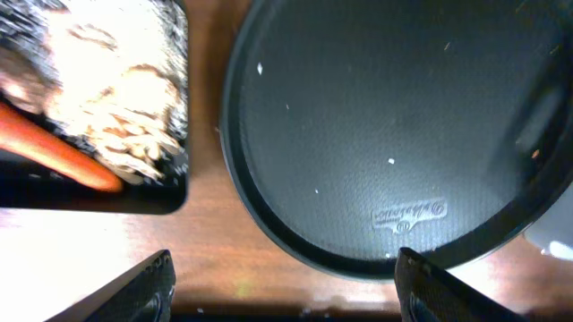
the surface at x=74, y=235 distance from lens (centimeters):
30.5
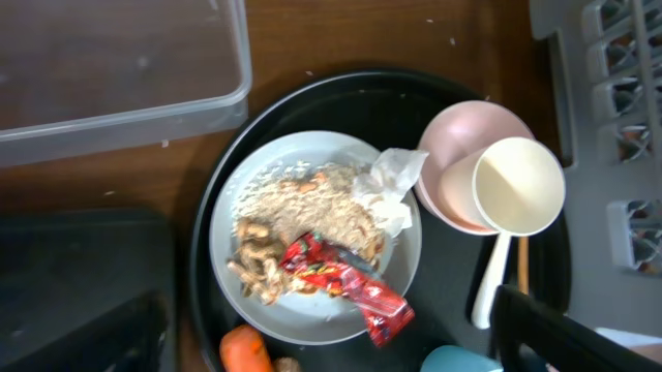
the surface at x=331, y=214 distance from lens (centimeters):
29.8
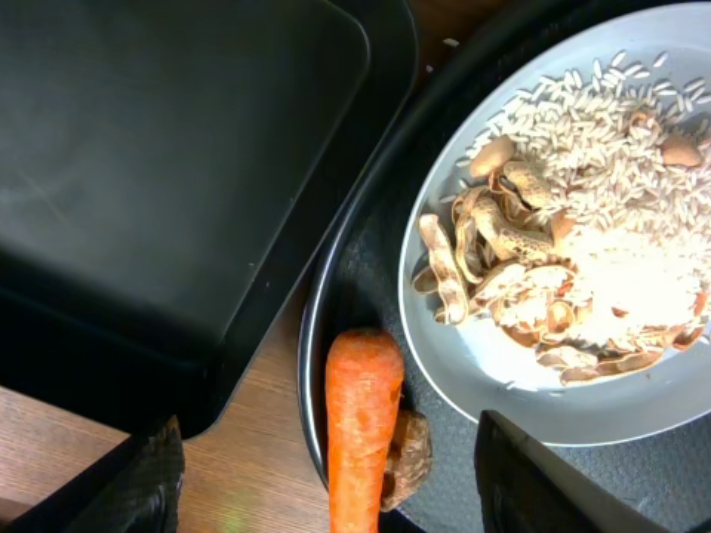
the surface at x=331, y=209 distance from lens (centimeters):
18.4
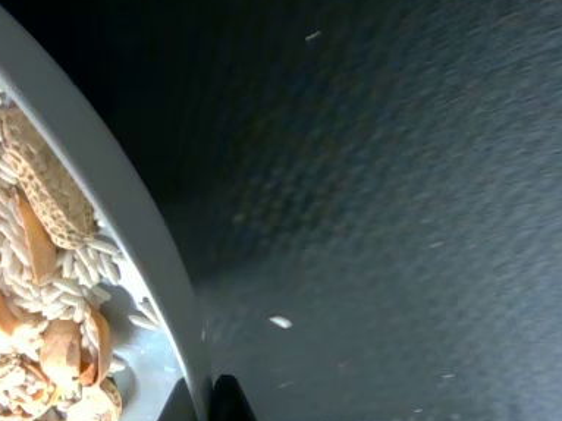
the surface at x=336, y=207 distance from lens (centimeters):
13.6
